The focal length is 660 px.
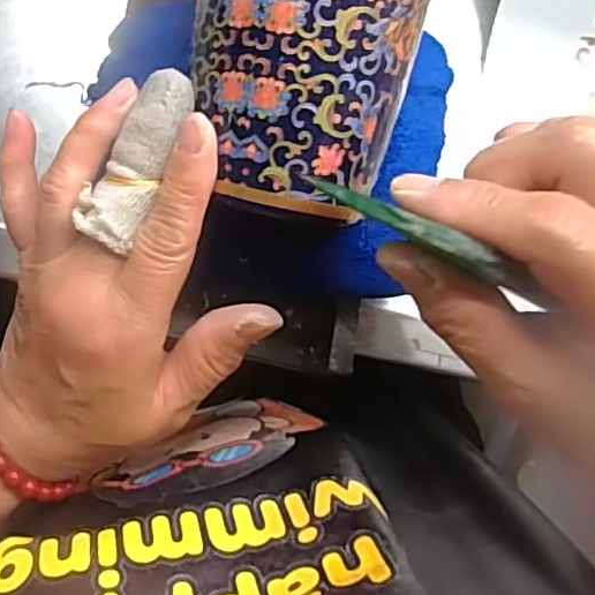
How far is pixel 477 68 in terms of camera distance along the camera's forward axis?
0.353 metres

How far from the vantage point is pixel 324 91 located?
0.709ft

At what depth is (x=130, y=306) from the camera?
8.83 inches

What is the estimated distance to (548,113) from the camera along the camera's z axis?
0.356m

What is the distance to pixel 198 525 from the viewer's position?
237mm

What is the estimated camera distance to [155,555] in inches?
8.88

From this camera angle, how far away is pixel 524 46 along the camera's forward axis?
1.144 ft

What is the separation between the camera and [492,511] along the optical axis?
30.6cm

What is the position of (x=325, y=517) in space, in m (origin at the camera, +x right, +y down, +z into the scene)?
(0.005, 0.066, 0.236)

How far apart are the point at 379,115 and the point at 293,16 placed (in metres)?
0.047

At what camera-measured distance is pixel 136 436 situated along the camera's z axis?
248mm

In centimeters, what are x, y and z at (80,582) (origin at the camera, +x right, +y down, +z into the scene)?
(-6.9, 8.5, 21.4)

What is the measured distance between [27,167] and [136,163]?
0.053 meters

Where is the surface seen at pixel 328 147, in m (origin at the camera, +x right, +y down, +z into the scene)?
(0.009, -0.052, 0.224)

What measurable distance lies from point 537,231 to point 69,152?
14.9cm

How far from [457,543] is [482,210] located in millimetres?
146

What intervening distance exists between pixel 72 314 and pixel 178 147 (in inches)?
2.75

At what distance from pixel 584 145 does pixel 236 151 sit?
0.329ft
